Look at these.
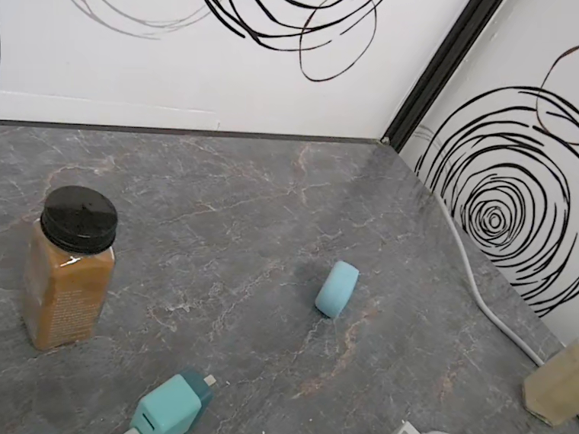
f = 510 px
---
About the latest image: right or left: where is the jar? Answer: left
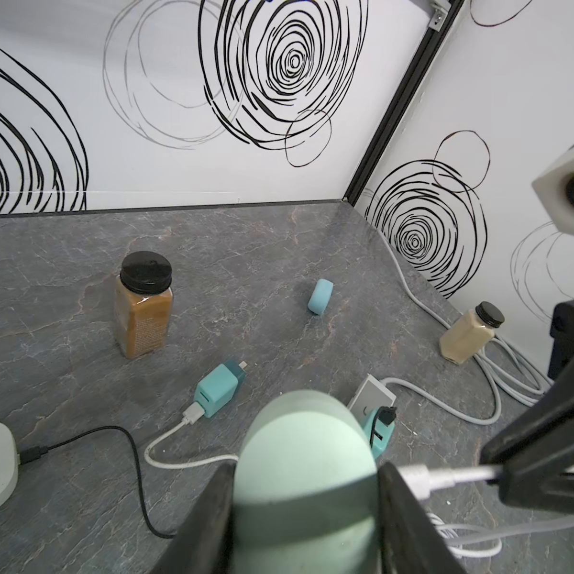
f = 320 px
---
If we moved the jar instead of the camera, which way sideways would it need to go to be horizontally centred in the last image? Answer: right
